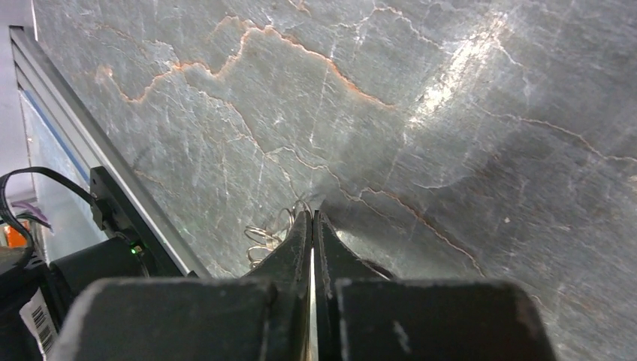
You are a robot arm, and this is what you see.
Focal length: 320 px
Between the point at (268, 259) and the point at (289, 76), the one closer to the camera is the point at (268, 259).
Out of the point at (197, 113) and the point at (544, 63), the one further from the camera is the point at (197, 113).
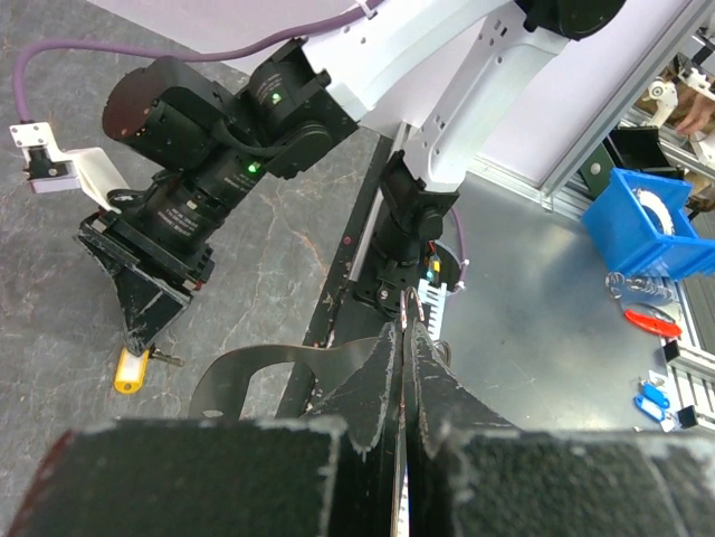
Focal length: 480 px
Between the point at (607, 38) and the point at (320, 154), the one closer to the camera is the point at (320, 154).
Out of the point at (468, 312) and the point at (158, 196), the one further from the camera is the point at (468, 312).
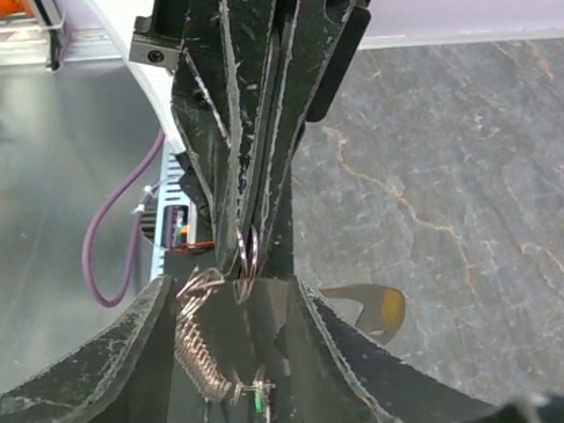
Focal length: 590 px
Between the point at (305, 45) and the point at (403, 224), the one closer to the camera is the point at (305, 45).
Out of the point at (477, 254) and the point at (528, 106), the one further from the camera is the point at (528, 106).
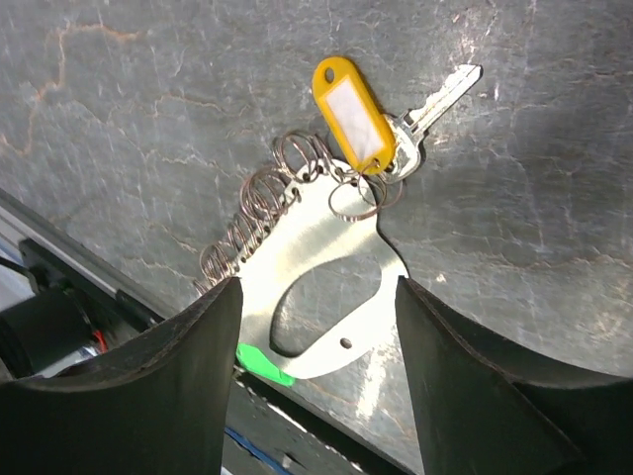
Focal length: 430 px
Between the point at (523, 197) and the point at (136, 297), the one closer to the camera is the point at (523, 197).
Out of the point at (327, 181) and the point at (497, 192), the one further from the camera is the point at (327, 181).
